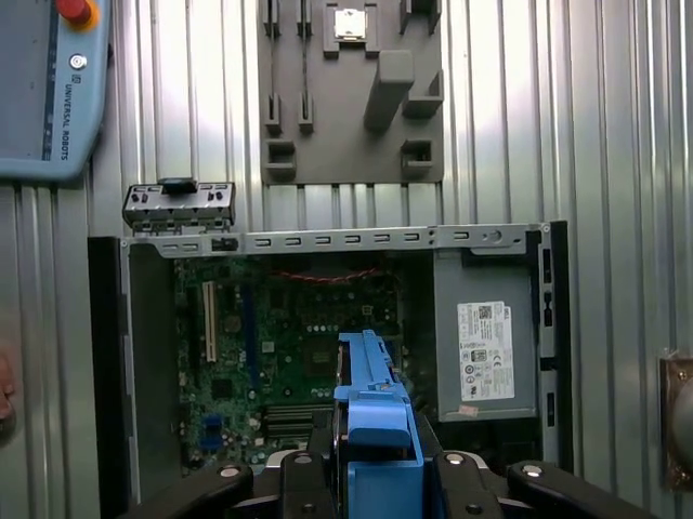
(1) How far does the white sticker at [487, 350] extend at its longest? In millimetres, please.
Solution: around 78 mm
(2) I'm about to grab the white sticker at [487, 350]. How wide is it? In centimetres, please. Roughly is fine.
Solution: Probably around 4 cm.
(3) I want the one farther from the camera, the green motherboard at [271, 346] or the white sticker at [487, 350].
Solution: The green motherboard is deeper.
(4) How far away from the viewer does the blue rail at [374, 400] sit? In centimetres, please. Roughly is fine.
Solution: Estimated at 13 cm.
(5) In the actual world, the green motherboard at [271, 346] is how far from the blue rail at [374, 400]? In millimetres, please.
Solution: They're about 354 mm apart.
